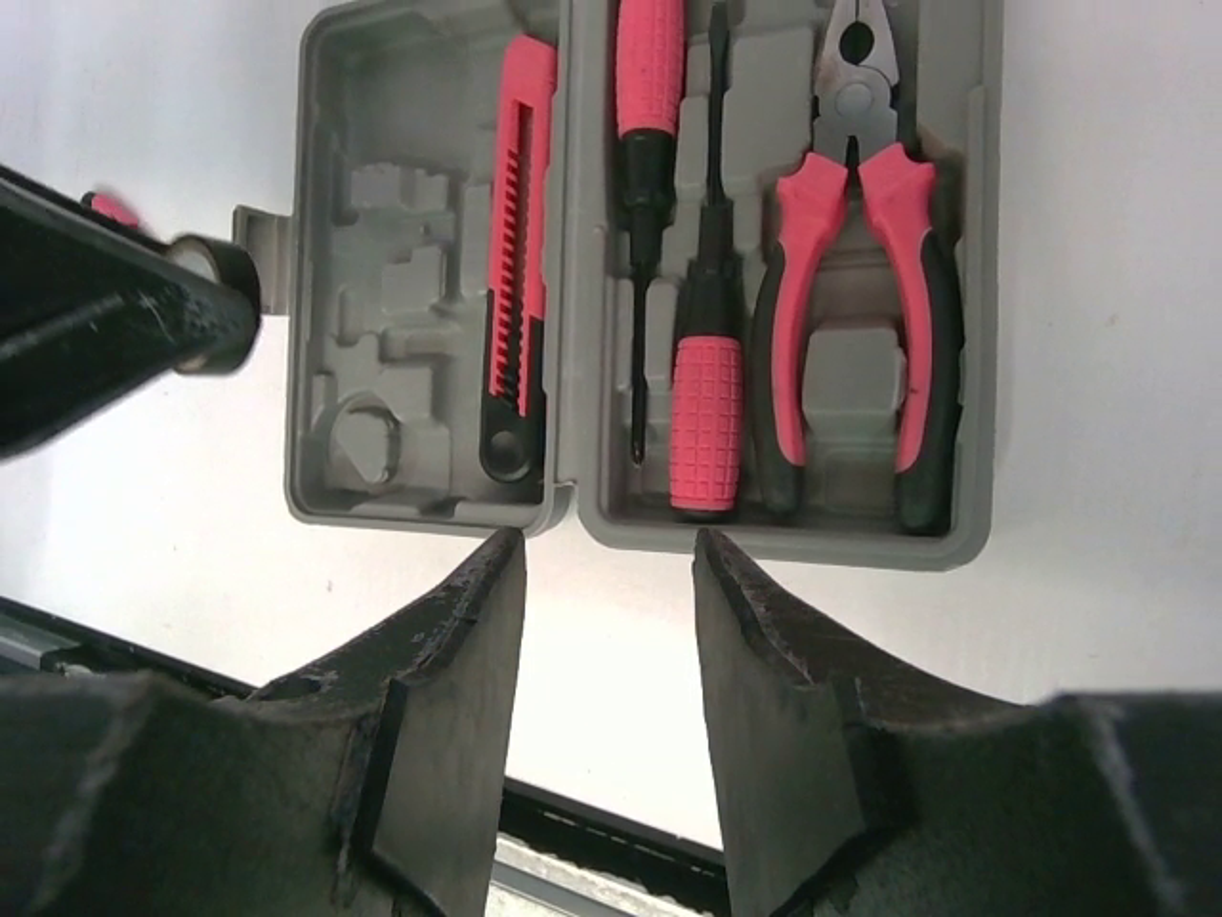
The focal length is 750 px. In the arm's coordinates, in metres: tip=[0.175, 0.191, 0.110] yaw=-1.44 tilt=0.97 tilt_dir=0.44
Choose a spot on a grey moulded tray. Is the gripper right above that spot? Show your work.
Grey moulded tray: at (375, 268)
Going straight down, the gripper lands at: (720, 516)
Gap right in the picture ≈ -0.145 m
Gap up in the picture ≈ 0.095 m
Picture right, in the arm's axes = (cos(yaw), sin(yaw)) = (cos(-1.44), sin(-1.44)) = (0.130, -0.991)
Picture up, in the arm's axes = (-sin(yaw), cos(yaw)) = (0.991, 0.130)
Move = gap right × picture right + gap up × picture up = -0.145 × (0.130, -0.991) + 0.095 × (0.991, 0.130) = (0.075, 0.156) m
Target = tip + move = (0.175, 0.191) + (0.075, 0.156) = (0.250, 0.347) m
Distance to move = √(0.075² + 0.156²) = 0.173 m
Lined up (within 0.02 m)? 0.173 ≥ 0.02, so no
